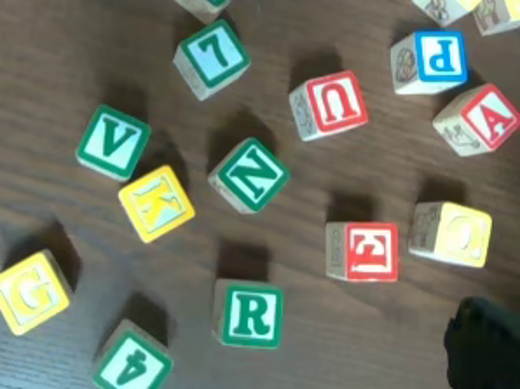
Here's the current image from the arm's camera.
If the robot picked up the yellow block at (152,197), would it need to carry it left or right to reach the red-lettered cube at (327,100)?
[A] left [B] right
B
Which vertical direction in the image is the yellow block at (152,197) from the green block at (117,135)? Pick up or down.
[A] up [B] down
B
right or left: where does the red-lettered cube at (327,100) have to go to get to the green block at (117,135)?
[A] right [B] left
B
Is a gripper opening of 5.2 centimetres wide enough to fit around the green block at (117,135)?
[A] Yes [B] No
A
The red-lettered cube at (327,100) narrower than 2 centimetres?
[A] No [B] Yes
A
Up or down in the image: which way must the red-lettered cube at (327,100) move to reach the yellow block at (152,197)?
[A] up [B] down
B
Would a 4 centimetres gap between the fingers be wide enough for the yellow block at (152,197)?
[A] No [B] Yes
B
